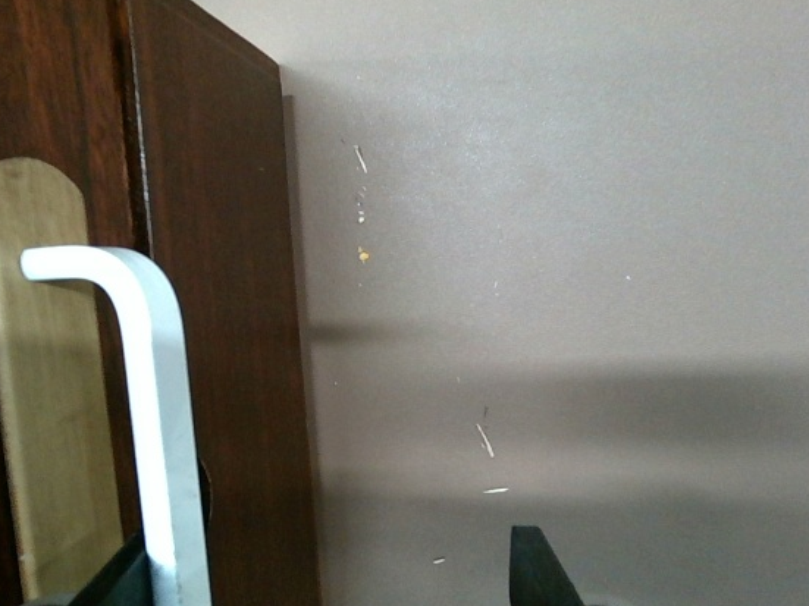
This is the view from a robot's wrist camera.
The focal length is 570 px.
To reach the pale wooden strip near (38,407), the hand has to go left.
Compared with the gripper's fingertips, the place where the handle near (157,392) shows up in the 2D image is higher.
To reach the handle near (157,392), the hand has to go left.
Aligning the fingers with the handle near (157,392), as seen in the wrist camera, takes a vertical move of 51 mm up.
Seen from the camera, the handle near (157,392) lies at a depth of 125 mm.
